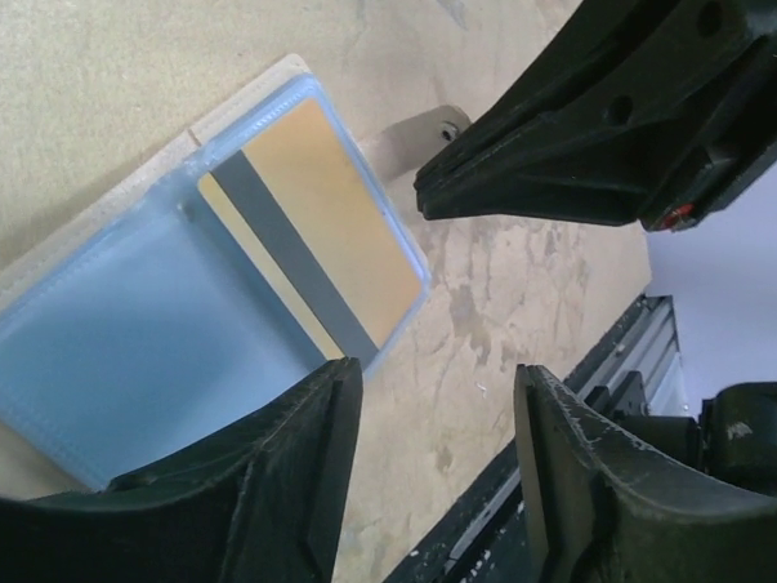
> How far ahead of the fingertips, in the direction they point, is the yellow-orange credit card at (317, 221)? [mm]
~57 mm
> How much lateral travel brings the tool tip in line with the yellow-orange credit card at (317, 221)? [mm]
41 mm left
